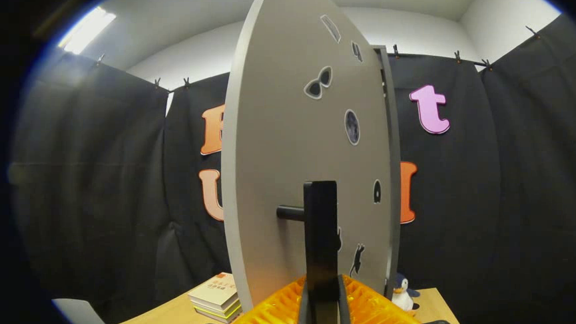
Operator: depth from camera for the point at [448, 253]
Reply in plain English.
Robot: 69 cm or so.
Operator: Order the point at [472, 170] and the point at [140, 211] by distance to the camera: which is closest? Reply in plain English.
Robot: The point at [472, 170] is closest.
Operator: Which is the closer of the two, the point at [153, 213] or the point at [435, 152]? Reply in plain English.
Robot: The point at [435, 152] is closest.
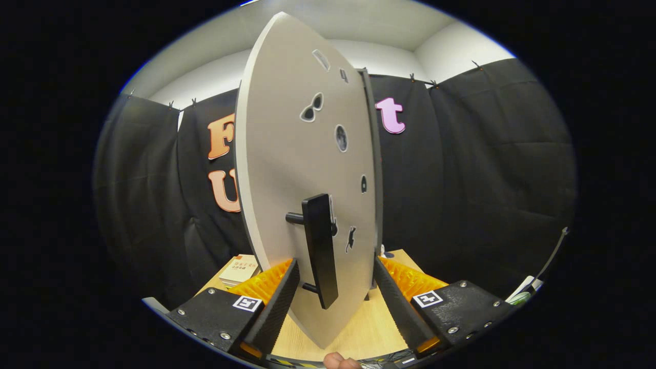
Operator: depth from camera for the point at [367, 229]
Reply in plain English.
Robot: 37 cm or so.
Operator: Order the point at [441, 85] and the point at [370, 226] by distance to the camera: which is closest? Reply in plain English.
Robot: The point at [370, 226] is closest.
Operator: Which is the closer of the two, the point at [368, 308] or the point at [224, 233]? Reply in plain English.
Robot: The point at [368, 308] is closest.
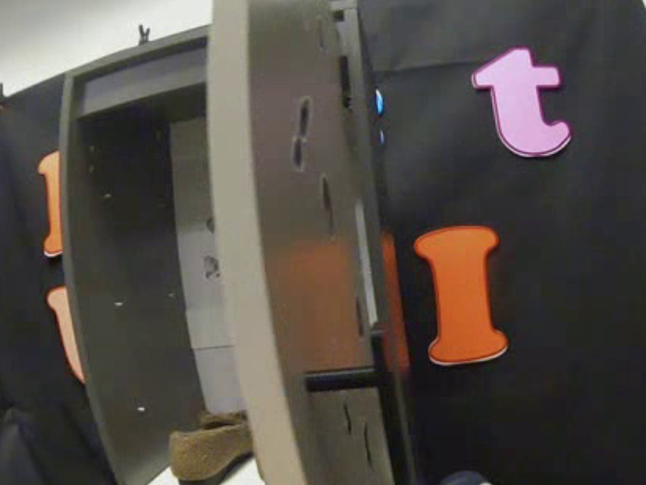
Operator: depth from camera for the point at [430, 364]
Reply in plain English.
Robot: 98 cm or so.
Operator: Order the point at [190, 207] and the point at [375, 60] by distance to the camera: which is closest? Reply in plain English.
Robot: The point at [190, 207] is closest.
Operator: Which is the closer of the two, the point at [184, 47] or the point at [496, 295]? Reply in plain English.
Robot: The point at [184, 47] is closest.
